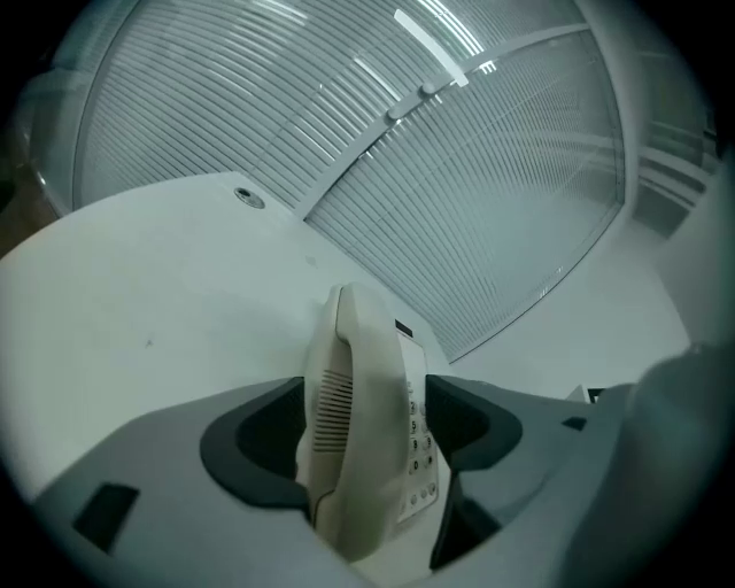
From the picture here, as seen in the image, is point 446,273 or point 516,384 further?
point 516,384

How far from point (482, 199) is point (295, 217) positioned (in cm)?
54.3

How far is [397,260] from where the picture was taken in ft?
1.770

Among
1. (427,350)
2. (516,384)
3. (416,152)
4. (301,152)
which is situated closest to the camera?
(301,152)

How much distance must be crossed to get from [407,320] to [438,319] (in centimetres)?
29.5

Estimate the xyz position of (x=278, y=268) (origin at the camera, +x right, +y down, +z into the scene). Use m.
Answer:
(-0.125, -0.036, 0.224)

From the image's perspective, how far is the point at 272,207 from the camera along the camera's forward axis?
32.3cm

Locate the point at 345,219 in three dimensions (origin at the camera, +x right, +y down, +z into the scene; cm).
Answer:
(-6.3, -20.1, 44.7)

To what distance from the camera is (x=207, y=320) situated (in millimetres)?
110

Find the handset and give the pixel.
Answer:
[339, 391]

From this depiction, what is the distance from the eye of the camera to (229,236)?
7.18 inches

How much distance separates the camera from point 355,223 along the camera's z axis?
17.95 inches

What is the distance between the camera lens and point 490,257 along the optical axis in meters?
0.573

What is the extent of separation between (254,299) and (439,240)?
1.709ft

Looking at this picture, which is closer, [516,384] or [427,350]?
[427,350]

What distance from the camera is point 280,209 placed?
1.137 feet

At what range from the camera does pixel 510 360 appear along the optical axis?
75.5cm
